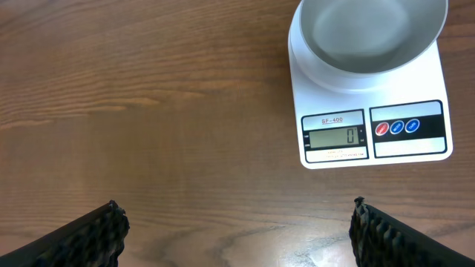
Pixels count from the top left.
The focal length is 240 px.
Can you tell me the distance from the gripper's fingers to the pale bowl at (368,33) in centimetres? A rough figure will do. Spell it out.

twenty-five centimetres

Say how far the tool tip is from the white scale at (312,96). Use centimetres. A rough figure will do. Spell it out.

twenty-two centimetres

